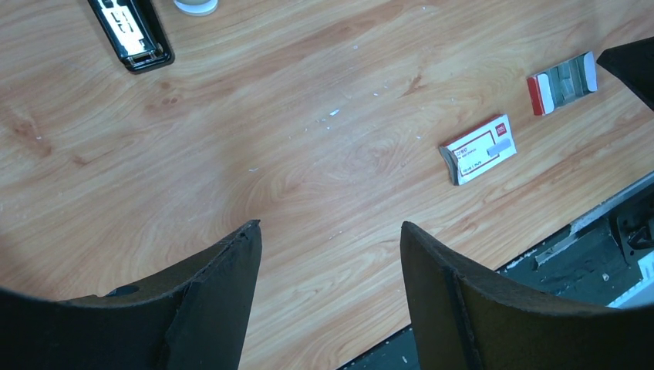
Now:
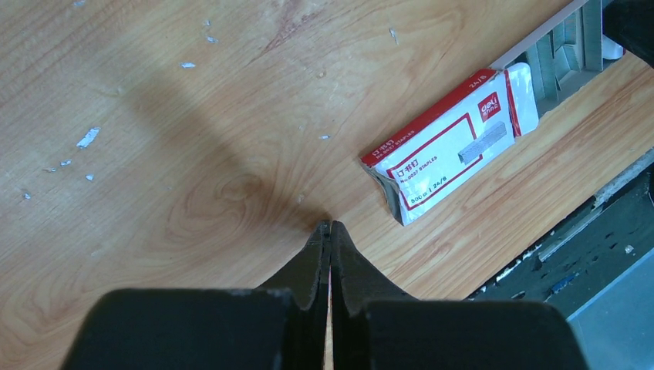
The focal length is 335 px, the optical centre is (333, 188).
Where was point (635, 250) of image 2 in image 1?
[612, 281]
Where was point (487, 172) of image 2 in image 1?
[497, 181]
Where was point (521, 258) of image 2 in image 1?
[523, 256]
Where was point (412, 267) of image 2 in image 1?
[453, 233]
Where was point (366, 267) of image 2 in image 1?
on the gripper
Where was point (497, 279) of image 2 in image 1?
[507, 267]
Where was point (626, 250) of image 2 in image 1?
[604, 278]
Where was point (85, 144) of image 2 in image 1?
[333, 114]
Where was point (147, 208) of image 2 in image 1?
[342, 148]
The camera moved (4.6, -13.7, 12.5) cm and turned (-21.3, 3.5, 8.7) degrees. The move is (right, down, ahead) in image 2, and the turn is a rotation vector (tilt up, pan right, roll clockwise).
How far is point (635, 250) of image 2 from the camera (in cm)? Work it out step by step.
Same point in image 1: (612, 281)
Lens distortion: small
Corrected for the turn = (612, 281) rotated by (21.3, -3.5, -8.7) degrees = (578, 114)
Parallax in y = 114 - 250 = -136 px
Pixels from centre = 114 - 188 = -74 px
Depth = (focal length * move down - pixels from centre * move ahead) / parallax = (335 * (-13.7) - (-74) * 12.5) / (-136) = (-4589.5 - (-925)) / (-136) = -3664.5 / (-136) = 26.9 cm
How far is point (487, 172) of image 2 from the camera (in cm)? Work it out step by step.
Same point in image 1: (497, 181)
Lens distortion: small
Corrected for the turn = (497, 181) rotated by (21.3, -3.5, -8.7) degrees = (473, 26)
Parallax in y = 26 - 172 = -146 px
Pixels from centre = 26 - 188 = -162 px
Depth = (focal length * move down - pixels from centre * move ahead) / parallax = (335 * (-13.7) - (-162) * 12.5) / (-146) = (-4589.5 - (-2025)) / (-146) = -2564.5 / (-146) = 17.6 cm
